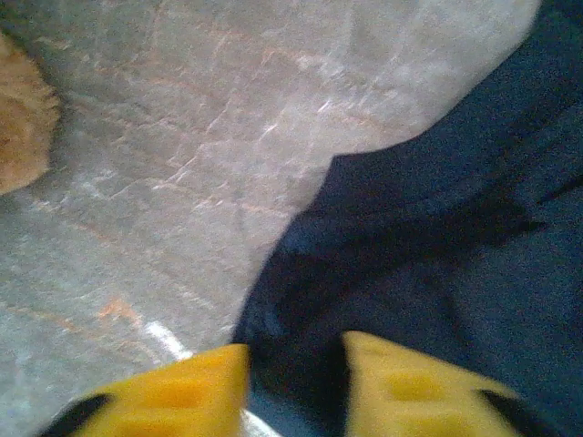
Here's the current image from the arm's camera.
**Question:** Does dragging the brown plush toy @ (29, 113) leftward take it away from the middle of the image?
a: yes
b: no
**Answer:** a: yes

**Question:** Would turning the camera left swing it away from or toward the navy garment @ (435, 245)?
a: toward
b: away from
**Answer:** b: away from

